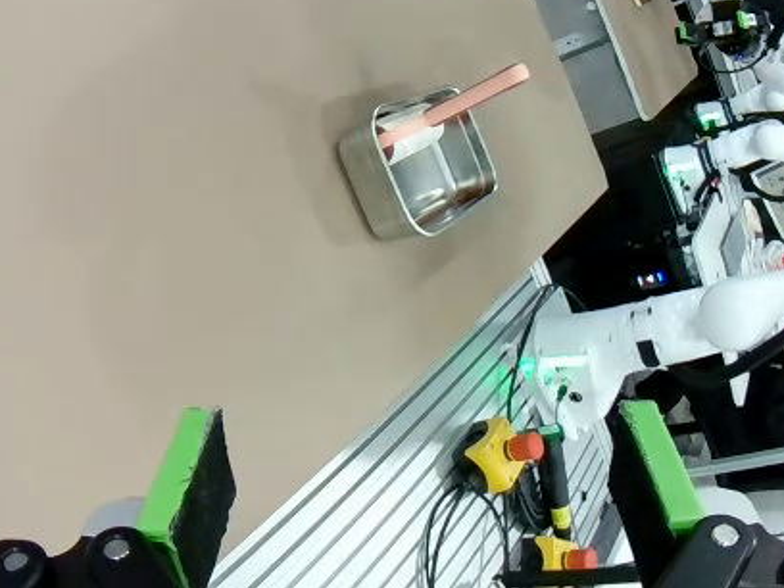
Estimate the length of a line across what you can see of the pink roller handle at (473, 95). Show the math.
True size ~ 14.8 cm
Edge pixels: (378, 143), (526, 70)
Size in the image = sqrt((526 - 378)**2 + (143 - 70)**2) = 165 px
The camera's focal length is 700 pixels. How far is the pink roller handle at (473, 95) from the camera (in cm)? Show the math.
Depth = focal length * true size / size in the image = 700 * 14.8 / 165 = 62.8 cm
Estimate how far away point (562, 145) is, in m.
1.067
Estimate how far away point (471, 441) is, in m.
0.934
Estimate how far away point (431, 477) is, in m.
0.857
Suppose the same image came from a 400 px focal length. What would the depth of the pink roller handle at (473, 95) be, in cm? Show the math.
Depth = focal length * true size / size in the image = 400 * 14.8 / 165 = 35.9 cm
